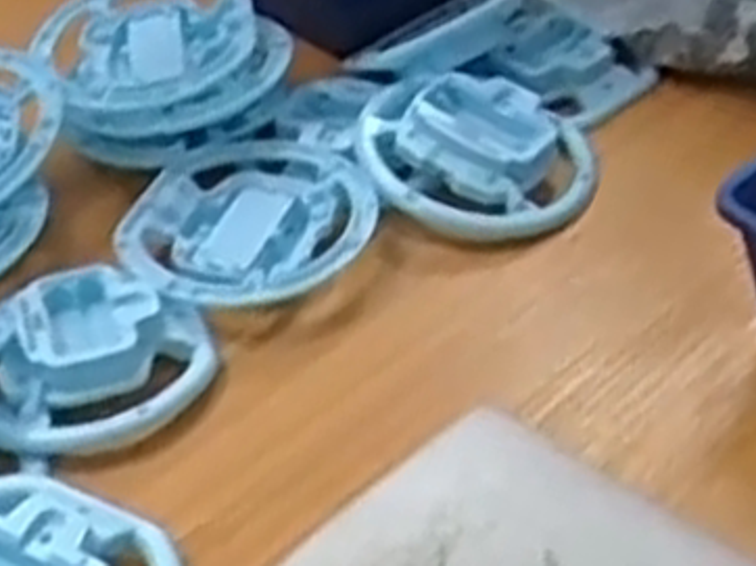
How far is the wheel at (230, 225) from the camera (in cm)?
64.9
